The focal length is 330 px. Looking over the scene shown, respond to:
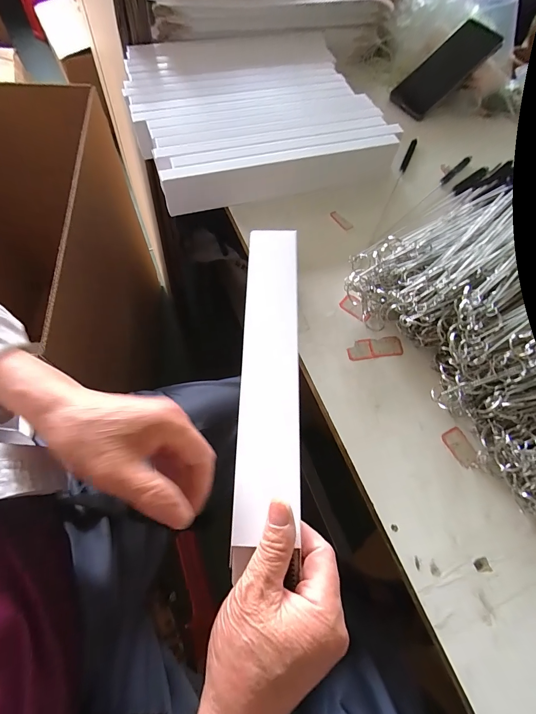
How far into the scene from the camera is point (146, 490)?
22.5 cm

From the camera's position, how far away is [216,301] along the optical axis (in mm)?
1155

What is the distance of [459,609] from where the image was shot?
263 mm

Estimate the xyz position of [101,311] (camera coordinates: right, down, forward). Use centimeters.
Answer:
(-58.4, -16.1, 116.6)

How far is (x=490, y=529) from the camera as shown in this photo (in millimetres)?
289

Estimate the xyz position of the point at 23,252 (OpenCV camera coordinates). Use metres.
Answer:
(-0.771, -0.330, 1.051)

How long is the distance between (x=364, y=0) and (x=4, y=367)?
0.692 meters

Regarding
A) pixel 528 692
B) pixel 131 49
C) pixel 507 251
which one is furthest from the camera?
pixel 131 49

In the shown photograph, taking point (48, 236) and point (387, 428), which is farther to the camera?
point (48, 236)

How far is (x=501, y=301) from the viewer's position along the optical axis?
313 mm

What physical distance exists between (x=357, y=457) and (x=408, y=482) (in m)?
0.050

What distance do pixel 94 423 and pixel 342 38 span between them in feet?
2.264

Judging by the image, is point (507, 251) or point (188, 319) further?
point (188, 319)

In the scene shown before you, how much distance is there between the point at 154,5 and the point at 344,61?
309 millimetres

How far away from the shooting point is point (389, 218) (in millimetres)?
434

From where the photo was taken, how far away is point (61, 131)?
760 millimetres

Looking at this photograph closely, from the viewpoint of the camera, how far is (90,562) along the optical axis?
0.295 metres

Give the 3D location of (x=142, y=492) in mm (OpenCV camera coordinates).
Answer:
(-84, 91, 223)

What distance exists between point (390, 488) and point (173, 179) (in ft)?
1.306

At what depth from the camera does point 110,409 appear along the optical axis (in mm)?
239

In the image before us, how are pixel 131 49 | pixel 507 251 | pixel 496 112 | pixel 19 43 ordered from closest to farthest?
1. pixel 507 251
2. pixel 131 49
3. pixel 496 112
4. pixel 19 43

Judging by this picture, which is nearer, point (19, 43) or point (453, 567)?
point (453, 567)

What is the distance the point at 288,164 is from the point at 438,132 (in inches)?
11.30
